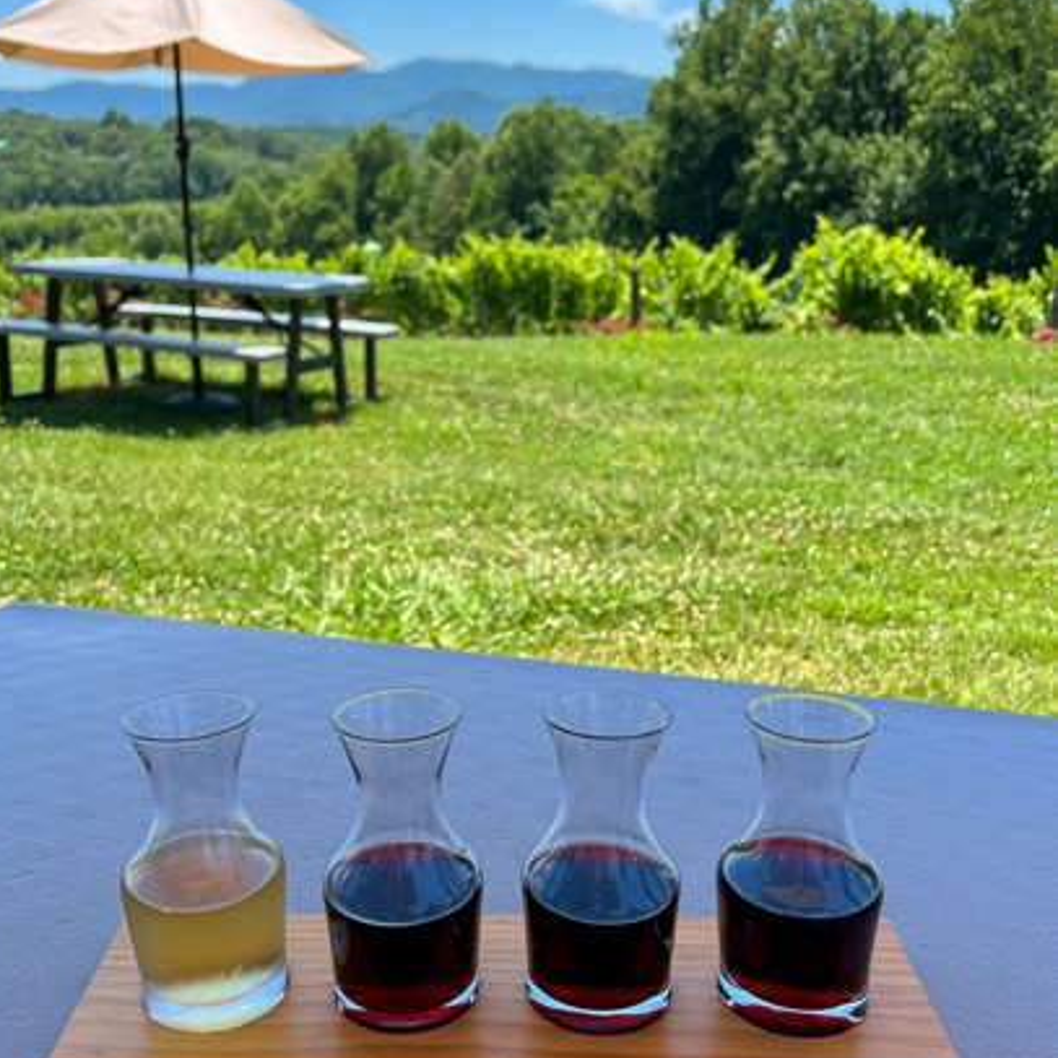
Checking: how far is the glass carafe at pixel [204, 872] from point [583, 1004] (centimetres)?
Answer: 15 centimeters
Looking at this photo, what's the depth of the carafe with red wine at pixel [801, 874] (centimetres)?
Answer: 72 centimeters
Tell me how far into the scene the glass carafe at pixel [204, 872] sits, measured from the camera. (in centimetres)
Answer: 72 centimeters
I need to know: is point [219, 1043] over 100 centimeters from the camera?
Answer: no
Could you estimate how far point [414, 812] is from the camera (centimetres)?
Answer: 71 centimeters
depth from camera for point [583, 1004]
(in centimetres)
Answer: 71 centimeters
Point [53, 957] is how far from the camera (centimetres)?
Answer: 80 centimeters
